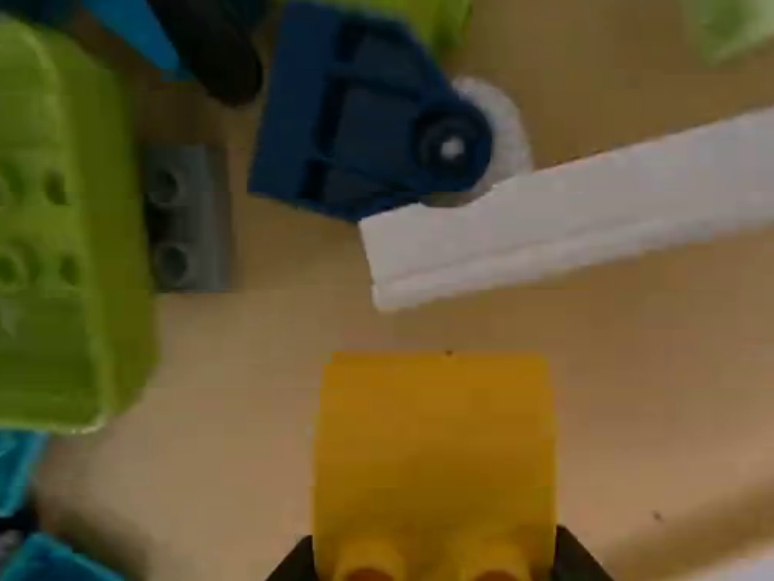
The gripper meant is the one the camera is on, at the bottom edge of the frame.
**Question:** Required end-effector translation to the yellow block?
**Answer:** Left by 0.000m, up by 0.020m, back by 0.008m.

